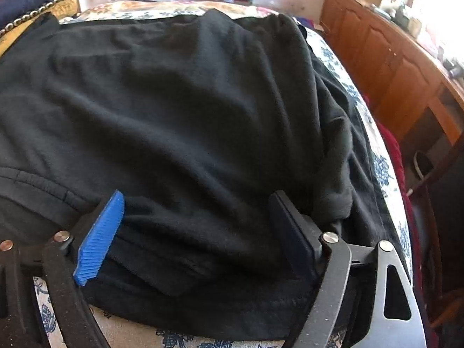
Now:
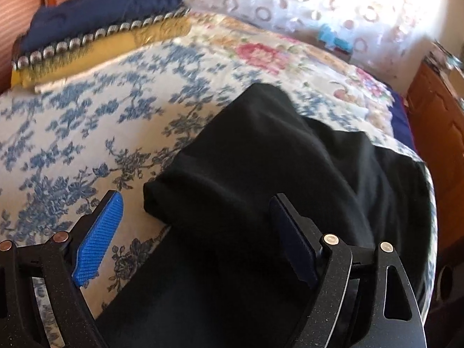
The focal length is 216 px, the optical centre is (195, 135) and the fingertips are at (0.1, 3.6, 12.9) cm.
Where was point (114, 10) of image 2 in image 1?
[16, 5]
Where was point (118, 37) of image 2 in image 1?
[22, 25]
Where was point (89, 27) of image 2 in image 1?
[0, 24]
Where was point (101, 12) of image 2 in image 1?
[8, 9]
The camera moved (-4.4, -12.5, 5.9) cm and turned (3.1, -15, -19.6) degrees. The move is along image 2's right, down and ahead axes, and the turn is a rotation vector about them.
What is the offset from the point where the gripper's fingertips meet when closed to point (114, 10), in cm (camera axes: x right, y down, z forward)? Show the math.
In image 1: (16, 5)
Lens distortion: too large to triangulate
Depth by eye ~ 24.5 cm
Right of the camera ~ -11.2 cm
Down from the camera ~ -17.2 cm
Offset = (right, down, depth) - fingertips = (-11.2, -17.2, 24.5) - (0.1, 3.6, 12.9) = (-11.3, -20.8, 11.6) cm
Would the fingertips close on that exact spot? no
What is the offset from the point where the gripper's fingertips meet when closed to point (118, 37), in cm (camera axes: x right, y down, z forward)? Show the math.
In image 1: (22, 25)
Lens distortion: too large to triangulate
Depth by eye ~ 27.8 cm
Right of the camera ~ -11.3 cm
Down from the camera ~ -14.3 cm
Offset = (right, down, depth) - fingertips = (-11.3, -14.3, 27.8) - (0.1, 3.6, 12.9) = (-11.4, -17.9, 14.9) cm
Would the fingertips close on that exact spot? no
